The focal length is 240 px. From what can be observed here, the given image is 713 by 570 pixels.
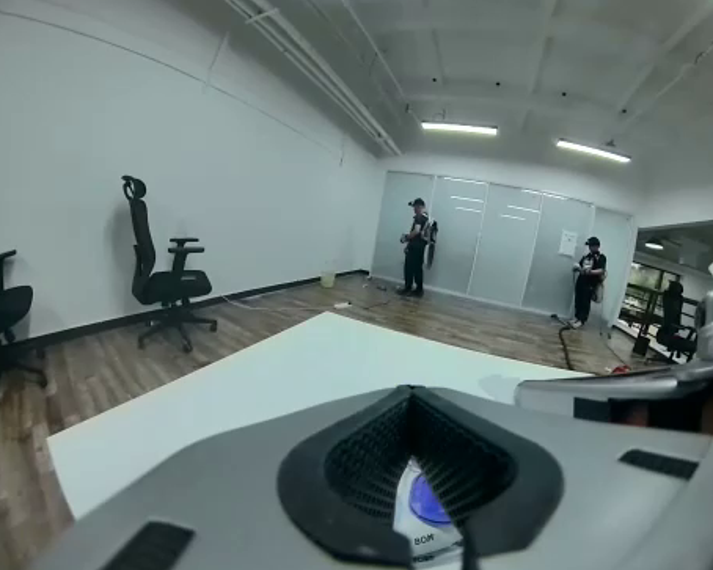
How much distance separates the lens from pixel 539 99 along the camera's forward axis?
2.277 m

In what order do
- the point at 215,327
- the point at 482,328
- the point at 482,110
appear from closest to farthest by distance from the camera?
the point at 215,327, the point at 482,328, the point at 482,110

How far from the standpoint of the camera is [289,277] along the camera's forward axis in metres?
3.311

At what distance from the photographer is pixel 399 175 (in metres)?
4.539

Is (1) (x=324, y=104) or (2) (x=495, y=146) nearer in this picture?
(1) (x=324, y=104)

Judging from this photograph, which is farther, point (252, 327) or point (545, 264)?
point (545, 264)

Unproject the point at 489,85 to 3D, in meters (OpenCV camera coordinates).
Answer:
(1.904, -3.140, 2.599)

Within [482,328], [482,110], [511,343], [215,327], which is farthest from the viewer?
[482,110]

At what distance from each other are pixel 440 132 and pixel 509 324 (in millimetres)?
3891

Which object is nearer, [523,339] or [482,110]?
[523,339]

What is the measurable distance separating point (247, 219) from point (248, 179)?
1.371 feet

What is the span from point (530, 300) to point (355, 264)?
11.312ft

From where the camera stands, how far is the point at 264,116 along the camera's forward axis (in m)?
2.264

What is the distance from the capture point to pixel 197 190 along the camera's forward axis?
193.6cm

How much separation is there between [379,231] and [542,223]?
10.594 ft

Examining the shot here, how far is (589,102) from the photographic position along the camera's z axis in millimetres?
1886

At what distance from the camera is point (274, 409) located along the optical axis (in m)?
0.275

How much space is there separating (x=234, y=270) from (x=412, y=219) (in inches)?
131.86

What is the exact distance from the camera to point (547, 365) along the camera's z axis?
5.706 ft

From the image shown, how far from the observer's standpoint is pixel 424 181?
4.324 metres

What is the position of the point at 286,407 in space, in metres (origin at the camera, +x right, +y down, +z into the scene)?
(-0.091, 0.151, 0.281)

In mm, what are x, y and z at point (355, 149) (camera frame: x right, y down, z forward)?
(-85, -2361, 3842)

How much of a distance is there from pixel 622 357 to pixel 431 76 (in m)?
4.928
